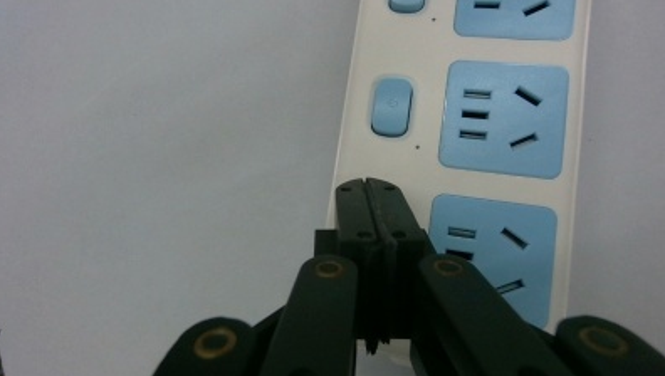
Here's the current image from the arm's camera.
Question: Check whether the point at (93, 140) lies at a greater depth than the point at (397, 37). Yes or no?
Answer: yes

Question: checking depth order, the point at (177, 114) or the point at (432, 133) nearer the camera?
Answer: the point at (432, 133)

Question: Of the two, the point at (608, 128) and the point at (264, 74), which one is farther back?
Answer: the point at (264, 74)

Question: Depth of the point at (452, 172) from the viewer?
Answer: 4.3 inches

Question: Estimate, in the real 3D scene, the distance from the point at (264, 74) to the point at (432, 133).
Answer: 3.3 inches

Question: How much is the distance from the point at (397, 37) to the point at (452, 172)?
Answer: 1.9 inches

